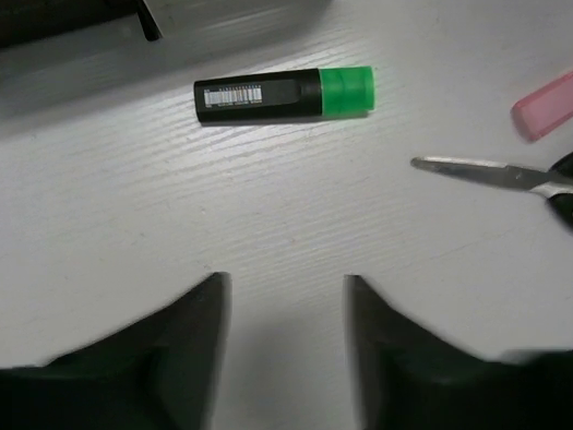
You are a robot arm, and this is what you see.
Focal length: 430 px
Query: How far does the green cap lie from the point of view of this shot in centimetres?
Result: It's 25.1 cm away.
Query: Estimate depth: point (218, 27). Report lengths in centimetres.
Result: It's about 26.0 cm away.
